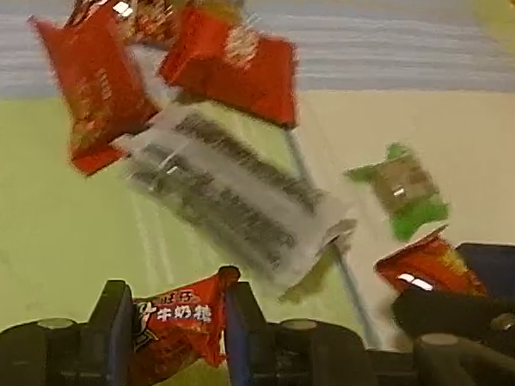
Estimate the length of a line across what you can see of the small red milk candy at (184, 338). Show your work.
Physical size ≈ 1.9 cm
Endpoints: (168, 291), (194, 364)
Size in the image = √((194 - 168)² + (364 - 291)²) = 77 px
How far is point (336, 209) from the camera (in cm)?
24.0
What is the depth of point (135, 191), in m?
0.251
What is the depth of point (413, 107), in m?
0.315
